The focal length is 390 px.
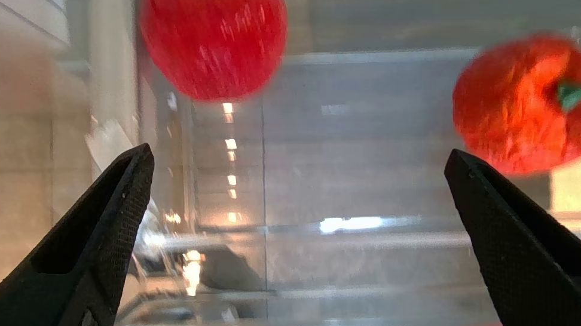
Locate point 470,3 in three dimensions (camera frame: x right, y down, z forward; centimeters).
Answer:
(14.6, -13.0, 32.8)

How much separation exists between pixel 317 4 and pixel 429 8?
0.301 ft

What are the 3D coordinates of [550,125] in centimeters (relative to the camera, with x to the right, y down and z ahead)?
(13.5, -2.0, 21.0)

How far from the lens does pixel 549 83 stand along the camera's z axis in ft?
0.68

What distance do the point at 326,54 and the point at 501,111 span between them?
152 millimetres

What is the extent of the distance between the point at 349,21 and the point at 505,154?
170 millimetres

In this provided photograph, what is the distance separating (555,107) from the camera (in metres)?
0.21

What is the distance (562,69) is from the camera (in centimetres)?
20.7

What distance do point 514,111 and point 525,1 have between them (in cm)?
17.6

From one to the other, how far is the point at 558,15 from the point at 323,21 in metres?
0.19

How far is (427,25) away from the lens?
32.6 centimetres

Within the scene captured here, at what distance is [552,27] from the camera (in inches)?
12.97

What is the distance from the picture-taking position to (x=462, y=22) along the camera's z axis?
1.073 feet

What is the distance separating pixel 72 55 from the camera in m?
0.31

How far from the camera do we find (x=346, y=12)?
0.32 m

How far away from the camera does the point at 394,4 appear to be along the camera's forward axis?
1.068ft

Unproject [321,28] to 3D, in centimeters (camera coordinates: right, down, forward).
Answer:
(2.5, -11.0, 32.3)
